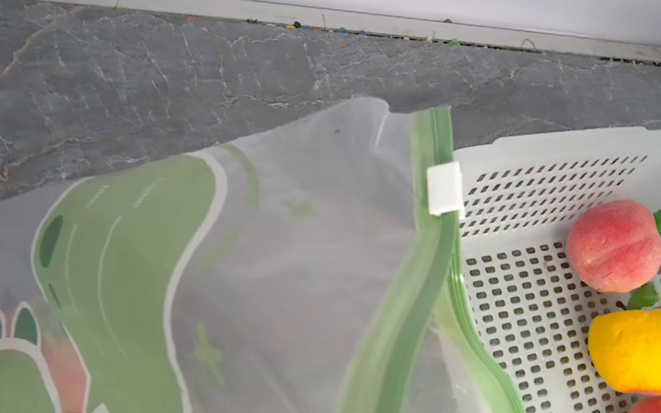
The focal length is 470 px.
**Question:** How far are the surface at (x=529, y=56) and the surface at (x=56, y=1) from each other (cm)?
**Answer:** Roughly 42 centimeters.

**Question:** Does the surface at (x=588, y=118) lie farther from the camera than the surface at (x=56, y=1)? (yes/no)
**Answer:** Yes

**Question:** The surface at (x=456, y=107) vs the surface at (x=626, y=247): is the first one nearer the camera? (yes/no)
**Answer:** No

**Question:** How far is the surface at (x=264, y=56) from me, looking through this camera (cm)?
**Answer:** Depth: 42 centimeters.

**Question:** Is the surface at (x=255, y=88) nearer the camera than the surface at (x=529, y=56), or is it the reverse?
**Answer:** The surface at (x=255, y=88), by the look of it.

**Question:** What's the 3D distance the surface at (x=264, y=56) to the surface at (x=626, y=247) (cm)?
**Answer:** The distance is about 33 centimeters.

